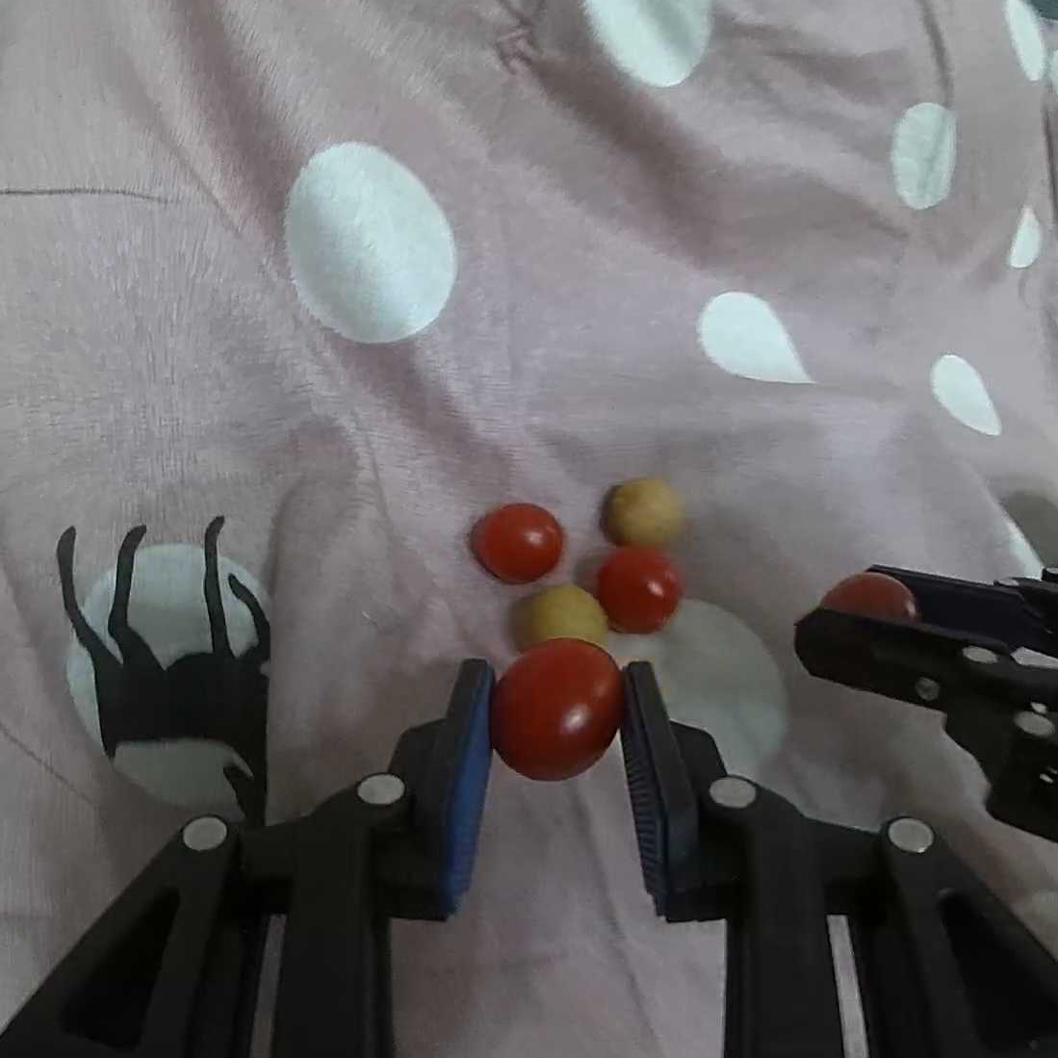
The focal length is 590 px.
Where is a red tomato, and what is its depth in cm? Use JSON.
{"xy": [559, 694], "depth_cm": 10.7}
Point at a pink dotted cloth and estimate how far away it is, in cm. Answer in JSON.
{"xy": [334, 234], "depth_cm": 16.4}
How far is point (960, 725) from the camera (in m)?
0.093
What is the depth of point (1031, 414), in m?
0.359
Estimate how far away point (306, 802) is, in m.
0.113
